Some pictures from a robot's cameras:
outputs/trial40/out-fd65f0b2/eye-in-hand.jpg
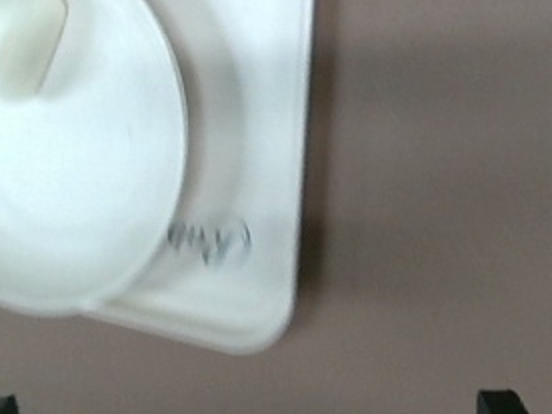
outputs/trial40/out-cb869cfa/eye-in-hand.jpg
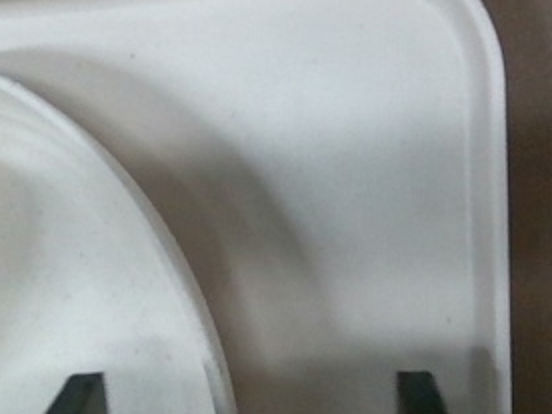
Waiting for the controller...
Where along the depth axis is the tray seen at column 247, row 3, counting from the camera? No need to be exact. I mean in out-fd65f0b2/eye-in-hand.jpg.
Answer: 35cm
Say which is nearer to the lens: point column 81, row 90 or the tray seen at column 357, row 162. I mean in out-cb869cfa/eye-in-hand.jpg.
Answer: the tray seen at column 357, row 162
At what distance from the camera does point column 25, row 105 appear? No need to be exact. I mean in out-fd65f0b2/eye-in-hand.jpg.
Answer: 42cm
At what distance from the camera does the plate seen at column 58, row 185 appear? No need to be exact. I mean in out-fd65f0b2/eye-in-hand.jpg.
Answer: 42cm
